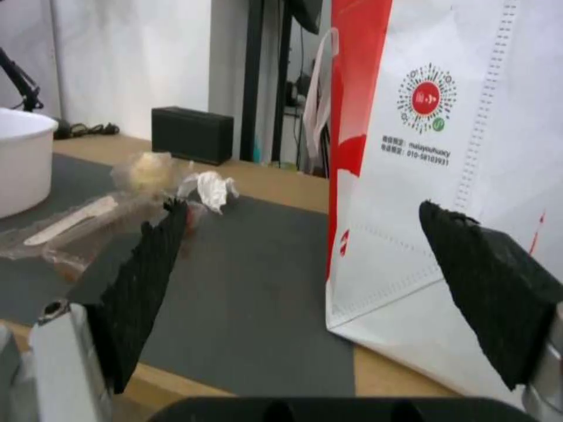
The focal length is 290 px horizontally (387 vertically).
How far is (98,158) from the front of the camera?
0.697 meters

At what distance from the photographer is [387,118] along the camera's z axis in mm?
264

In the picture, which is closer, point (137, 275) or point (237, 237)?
point (137, 275)

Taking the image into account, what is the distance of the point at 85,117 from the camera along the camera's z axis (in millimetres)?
985

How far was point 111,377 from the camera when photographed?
0.074 m

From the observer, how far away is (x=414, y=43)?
0.252 metres

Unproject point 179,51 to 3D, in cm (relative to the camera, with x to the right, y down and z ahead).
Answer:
(-31.8, -36.6, 86.8)

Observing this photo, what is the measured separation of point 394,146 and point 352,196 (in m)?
0.054

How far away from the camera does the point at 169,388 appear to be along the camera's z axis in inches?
9.37

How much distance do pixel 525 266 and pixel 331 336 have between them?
0.246 m

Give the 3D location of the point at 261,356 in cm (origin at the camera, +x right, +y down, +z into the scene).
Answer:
(-2.1, 10.5, 27.3)

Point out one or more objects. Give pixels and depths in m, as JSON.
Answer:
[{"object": "takeout bag", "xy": [446, 147], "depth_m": 0.241}]

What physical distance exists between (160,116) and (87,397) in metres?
0.821

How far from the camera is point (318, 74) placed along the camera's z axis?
35.6 cm

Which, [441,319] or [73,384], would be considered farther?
[441,319]

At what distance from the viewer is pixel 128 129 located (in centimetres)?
96.0

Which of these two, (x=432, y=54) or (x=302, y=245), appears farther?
(x=302, y=245)

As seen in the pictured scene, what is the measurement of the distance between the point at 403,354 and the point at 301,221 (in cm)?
29.7
